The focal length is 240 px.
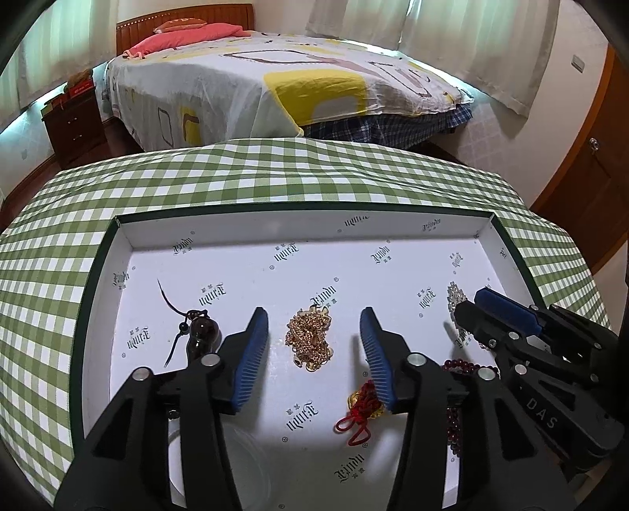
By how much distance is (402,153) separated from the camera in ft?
1.146

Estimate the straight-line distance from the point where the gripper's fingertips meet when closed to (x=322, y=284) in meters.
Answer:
0.035

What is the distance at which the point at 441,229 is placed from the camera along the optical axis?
0.200 m

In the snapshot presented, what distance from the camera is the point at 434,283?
17.6 centimetres

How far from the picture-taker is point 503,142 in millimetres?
1049

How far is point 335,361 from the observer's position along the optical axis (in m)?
0.132

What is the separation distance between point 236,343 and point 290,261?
0.086m

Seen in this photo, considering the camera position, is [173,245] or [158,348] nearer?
[158,348]

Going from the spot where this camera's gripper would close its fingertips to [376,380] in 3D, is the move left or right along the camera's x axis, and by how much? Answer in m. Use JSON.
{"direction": "right", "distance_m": 0.024}

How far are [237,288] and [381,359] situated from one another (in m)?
0.102

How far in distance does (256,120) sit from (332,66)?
9.66 inches

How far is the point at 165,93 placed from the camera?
40.4 cm

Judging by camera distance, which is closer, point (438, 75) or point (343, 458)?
point (343, 458)

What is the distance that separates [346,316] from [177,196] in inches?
7.11

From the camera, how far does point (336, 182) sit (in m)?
0.216

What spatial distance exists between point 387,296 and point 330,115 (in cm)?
32.8

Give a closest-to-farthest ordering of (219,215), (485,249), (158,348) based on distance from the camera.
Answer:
1. (158,348)
2. (219,215)
3. (485,249)

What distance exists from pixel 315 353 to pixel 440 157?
1701 millimetres

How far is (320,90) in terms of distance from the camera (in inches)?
12.22

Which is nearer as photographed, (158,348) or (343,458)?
(343,458)

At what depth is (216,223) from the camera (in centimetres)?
15.4

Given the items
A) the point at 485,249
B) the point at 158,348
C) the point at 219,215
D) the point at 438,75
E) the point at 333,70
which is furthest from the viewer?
the point at 438,75

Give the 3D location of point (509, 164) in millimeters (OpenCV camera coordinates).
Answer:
(1242, -572, 1094)

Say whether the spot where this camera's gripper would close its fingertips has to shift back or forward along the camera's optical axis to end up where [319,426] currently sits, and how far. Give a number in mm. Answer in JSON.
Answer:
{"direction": "back", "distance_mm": 23}

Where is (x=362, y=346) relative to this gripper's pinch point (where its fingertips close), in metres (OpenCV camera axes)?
(0.029, 0.022, 0.009)

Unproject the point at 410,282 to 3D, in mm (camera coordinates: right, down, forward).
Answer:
(72, 21, 173)

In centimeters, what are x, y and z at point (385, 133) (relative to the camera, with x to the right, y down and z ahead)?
(17.9, -30.8, 54.9)
